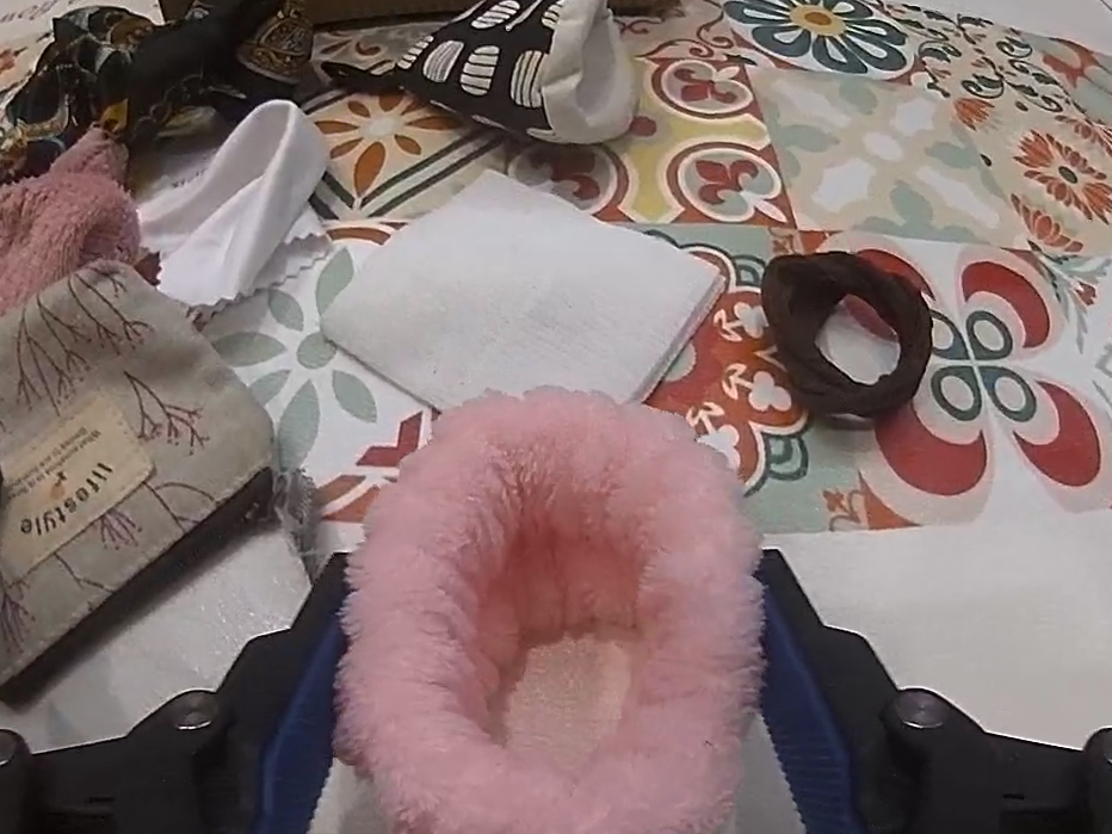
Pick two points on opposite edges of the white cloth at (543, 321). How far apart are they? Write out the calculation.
Actual size ≈ 8.3 cm
Opposite edges: (376, 251), (662, 371)
Size in pixels = √((662 - 376)² + (371 - 251)²) = 310 px
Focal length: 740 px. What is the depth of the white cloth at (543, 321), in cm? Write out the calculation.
Depth = focal length × actual size / size in pixels = 740 × 8.3 / 310 = 19.8 cm
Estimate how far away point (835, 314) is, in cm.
19.3
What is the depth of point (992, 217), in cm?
22.2
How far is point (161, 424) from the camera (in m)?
0.155
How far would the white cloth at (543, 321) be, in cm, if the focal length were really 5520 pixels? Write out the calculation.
Depth = focal length × actual size / size in pixels = 5520 × 8.3 / 310 = 147.8 cm
